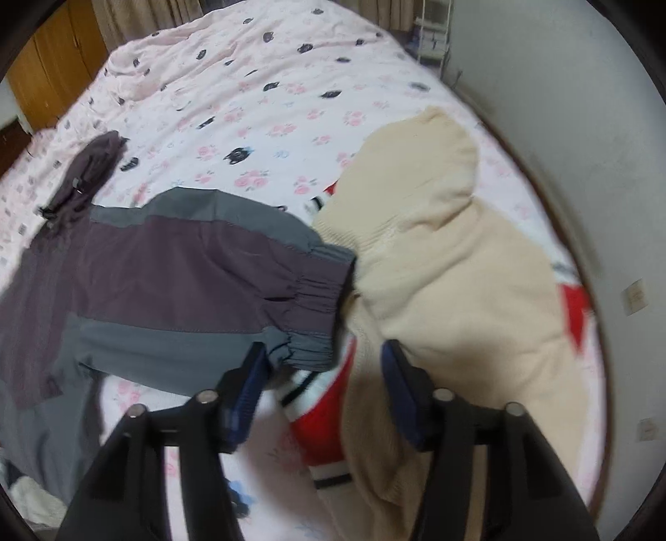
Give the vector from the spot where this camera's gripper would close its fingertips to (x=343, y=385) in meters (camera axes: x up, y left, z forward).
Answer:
(-0.020, -0.009, 0.003)

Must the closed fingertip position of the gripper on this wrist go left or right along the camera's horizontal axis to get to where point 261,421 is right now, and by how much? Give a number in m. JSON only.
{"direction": "left", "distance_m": 0.037}

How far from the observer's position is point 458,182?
134 millimetres

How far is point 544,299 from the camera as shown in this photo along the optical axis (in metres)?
0.10

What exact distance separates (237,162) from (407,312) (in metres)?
0.22

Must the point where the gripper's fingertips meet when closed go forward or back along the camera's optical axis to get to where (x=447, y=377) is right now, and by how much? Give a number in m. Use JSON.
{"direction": "back", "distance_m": 0.023}

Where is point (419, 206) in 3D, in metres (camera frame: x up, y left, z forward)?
(0.041, -0.053, 0.133)

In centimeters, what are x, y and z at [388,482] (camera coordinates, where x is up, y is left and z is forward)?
(-10.2, -3.2, 9.8)

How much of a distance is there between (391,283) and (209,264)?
11.2 centimetres

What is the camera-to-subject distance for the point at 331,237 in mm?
151

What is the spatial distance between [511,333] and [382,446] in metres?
0.08

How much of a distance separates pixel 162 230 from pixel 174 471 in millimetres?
179

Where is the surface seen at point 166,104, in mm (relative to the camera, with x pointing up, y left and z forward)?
(351, 316, 347)

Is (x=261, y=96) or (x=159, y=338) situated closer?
(x=159, y=338)

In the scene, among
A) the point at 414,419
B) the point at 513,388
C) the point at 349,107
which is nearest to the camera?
the point at 414,419

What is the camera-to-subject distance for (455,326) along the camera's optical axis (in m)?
0.11

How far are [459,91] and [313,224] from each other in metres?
1.68

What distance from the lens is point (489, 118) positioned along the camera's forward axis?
3.114 ft

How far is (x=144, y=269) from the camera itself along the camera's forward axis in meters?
0.17

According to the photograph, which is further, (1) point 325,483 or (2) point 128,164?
(2) point 128,164

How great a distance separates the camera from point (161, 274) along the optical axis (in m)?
0.16

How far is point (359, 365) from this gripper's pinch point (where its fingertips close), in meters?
0.02

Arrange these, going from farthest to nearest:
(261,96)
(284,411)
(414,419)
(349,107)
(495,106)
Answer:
(495,106) > (261,96) > (349,107) > (284,411) > (414,419)

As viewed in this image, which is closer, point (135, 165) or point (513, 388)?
point (513, 388)

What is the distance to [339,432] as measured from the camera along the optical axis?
0.396ft

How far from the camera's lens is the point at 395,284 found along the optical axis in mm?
121

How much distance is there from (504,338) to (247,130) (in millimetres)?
320
